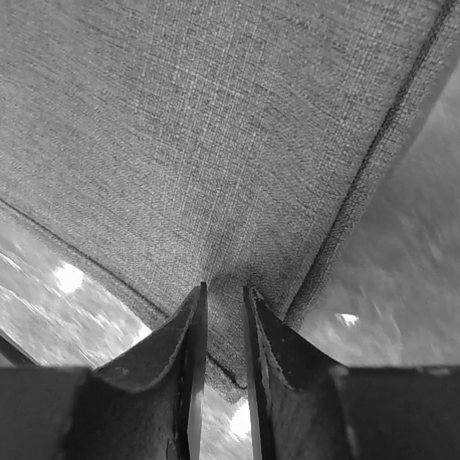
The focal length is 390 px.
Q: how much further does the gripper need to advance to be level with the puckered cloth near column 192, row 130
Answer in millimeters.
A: 36 mm
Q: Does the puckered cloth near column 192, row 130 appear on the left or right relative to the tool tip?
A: left
